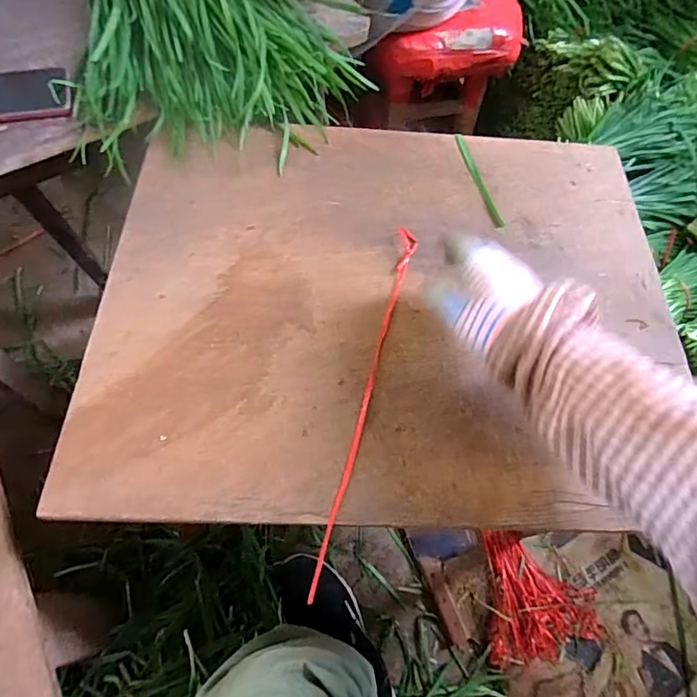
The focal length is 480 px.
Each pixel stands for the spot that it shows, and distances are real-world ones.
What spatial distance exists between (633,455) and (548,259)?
291mm

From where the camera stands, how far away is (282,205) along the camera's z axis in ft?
1.797

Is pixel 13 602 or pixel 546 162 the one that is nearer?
pixel 13 602

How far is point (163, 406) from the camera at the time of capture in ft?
1.410

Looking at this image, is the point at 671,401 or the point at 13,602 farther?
the point at 13,602

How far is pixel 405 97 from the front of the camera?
3.226ft

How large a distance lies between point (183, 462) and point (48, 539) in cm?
45.4

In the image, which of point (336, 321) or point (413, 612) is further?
point (413, 612)

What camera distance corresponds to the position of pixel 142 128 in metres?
0.576

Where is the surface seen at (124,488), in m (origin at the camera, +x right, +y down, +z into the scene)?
(-0.185, 0.116, 0.400)

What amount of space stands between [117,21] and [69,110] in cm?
14.7

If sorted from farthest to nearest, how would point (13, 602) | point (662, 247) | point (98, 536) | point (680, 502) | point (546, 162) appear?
point (662, 247), point (98, 536), point (546, 162), point (13, 602), point (680, 502)

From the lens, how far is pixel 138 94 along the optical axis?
1.914ft

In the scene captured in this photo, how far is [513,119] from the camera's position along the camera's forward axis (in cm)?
112.3

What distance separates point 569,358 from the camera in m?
0.330

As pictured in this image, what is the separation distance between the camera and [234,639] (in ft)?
1.957

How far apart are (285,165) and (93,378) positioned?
32.2cm

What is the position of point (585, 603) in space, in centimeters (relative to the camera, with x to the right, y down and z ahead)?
(37.7, 40.6, 75.8)

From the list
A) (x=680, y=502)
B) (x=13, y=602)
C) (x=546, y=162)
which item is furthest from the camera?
(x=546, y=162)

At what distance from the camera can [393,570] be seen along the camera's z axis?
2.511ft

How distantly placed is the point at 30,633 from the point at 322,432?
0.929 feet

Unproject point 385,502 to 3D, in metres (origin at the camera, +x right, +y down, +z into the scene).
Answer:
(0.031, 0.130, 0.405)

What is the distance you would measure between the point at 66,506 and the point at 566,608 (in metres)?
0.718
